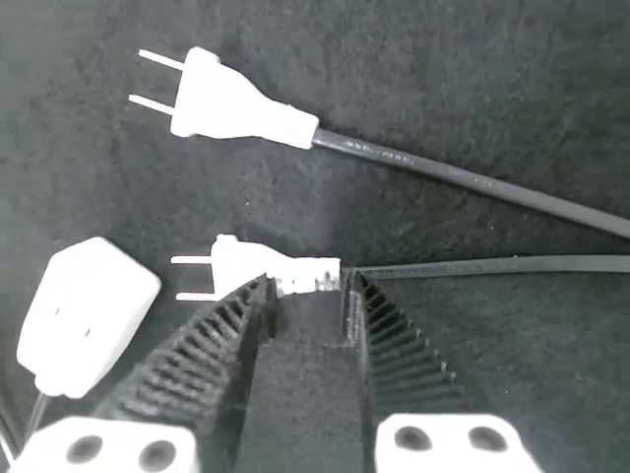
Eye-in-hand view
**Say the depth of the white plastic outlet socket.**
6 inches.

**Would the white plastic outlet socket make it through a 2.1 inches-wide passage? Answer yes or no.**
Yes

